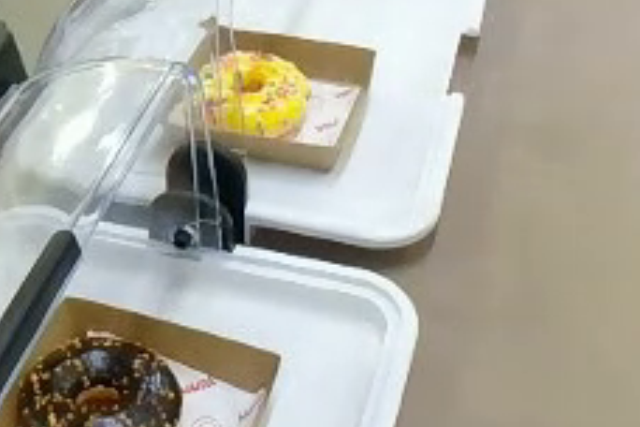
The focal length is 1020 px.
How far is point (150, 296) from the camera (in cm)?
64.2
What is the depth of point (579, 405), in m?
0.58
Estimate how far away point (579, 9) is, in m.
0.88
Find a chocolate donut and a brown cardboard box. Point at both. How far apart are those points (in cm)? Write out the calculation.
Chocolate donut: pixel (99, 400), depth: about 56.6 cm
Brown cardboard box: pixel (248, 366), depth: about 59.0 cm
Gap across the image: about 8.7 cm
Depth gap = 59.0 - 56.6 = 2.4 cm
Total distance = sqrt(gap across the image^2 + depth gap^2) = sqrt(8.7^2 + 2.4^2) = 9.0 cm
